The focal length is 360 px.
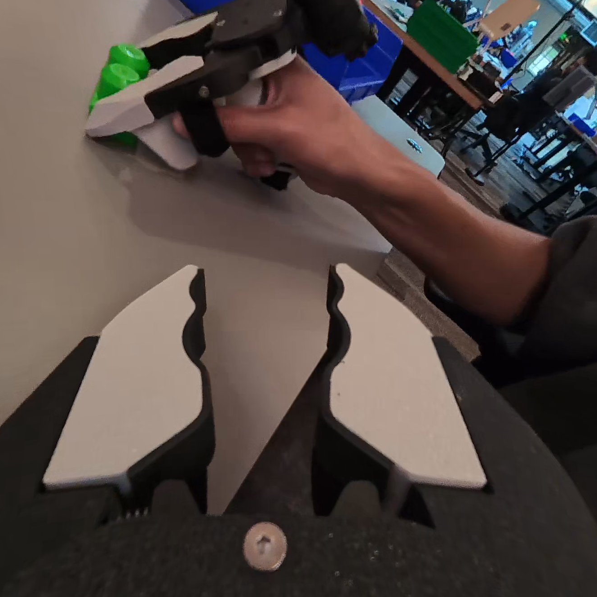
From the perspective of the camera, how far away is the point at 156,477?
63mm

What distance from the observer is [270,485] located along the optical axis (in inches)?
7.53

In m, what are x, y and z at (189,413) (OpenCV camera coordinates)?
(-0.022, 0.023, 0.070)

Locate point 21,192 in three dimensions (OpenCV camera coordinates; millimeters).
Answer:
(-150, -56, 183)

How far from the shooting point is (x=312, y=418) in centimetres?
22.5

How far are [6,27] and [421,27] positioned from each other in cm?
171.5

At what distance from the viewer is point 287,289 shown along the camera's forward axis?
10.16 inches

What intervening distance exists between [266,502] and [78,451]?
5.69 inches

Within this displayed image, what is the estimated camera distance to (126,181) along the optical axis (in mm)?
229

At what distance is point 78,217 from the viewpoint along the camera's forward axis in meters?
0.194

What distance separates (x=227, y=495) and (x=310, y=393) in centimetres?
9.0

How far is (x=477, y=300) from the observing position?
0.358 meters

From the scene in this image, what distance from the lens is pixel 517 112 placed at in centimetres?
361.4

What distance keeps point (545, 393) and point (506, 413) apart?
0.320m

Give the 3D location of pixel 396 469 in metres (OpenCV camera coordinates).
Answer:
(0.016, 0.030, 0.064)

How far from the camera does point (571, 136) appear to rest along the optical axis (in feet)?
15.668
